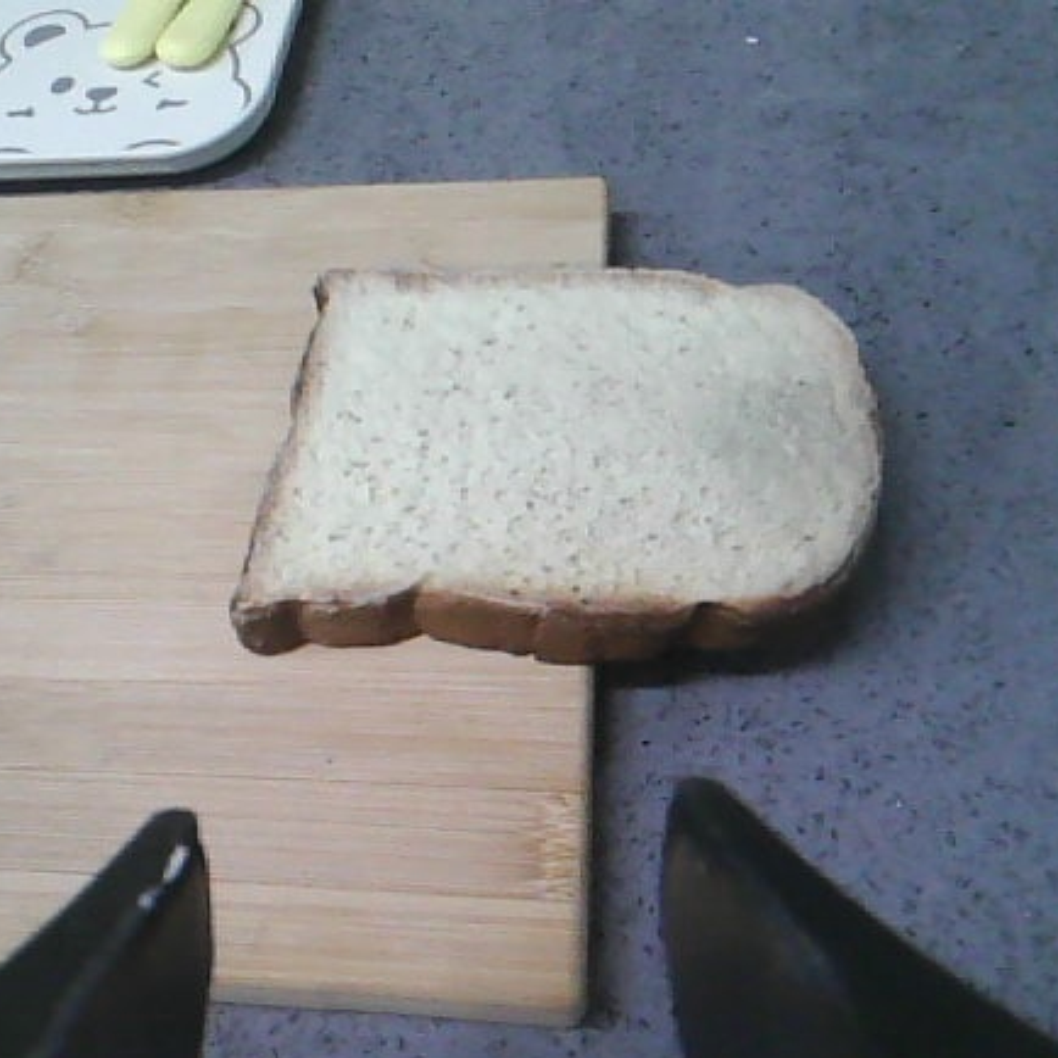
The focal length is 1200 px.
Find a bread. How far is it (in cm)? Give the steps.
Pixel: (566, 464)
Edges: (274, 466), (881, 466)
Size in the image = 881 - 274 = 607 px
Physical size ≈ 13.5 cm
Distance = focal length * physical size / size in the image = 1200 * 13.5 / 607 = 26.7 cm
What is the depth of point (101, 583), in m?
0.289
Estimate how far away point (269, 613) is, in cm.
25.8
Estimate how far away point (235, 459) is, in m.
0.307
